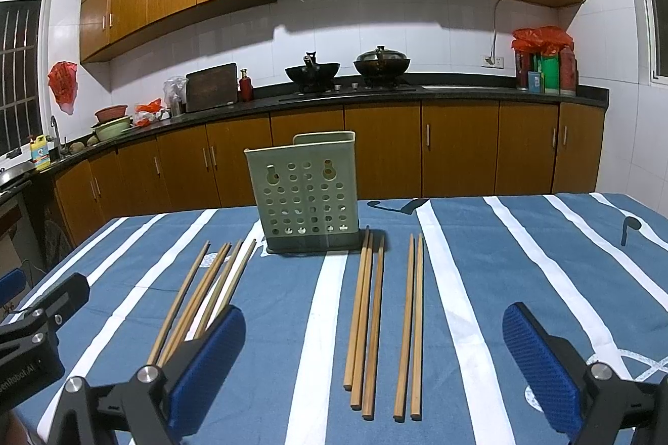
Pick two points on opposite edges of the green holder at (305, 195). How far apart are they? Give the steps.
Actual size ≈ 12.5 cm
Edge pixels: (255, 200), (357, 189)
Apparent size = sqrt((357 - 255)^2 + (200 - 189)^2) = 103 px
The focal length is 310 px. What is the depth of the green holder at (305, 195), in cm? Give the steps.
Depth = focal length * actual size / apparent size = 310 * 12.5 / 103 = 37.6 cm
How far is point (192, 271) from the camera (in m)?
0.343
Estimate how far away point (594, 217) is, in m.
0.438
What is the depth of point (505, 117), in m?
1.408
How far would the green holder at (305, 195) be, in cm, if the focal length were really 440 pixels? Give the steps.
Depth = focal length * actual size / apparent size = 440 * 12.5 / 103 = 53.4 cm
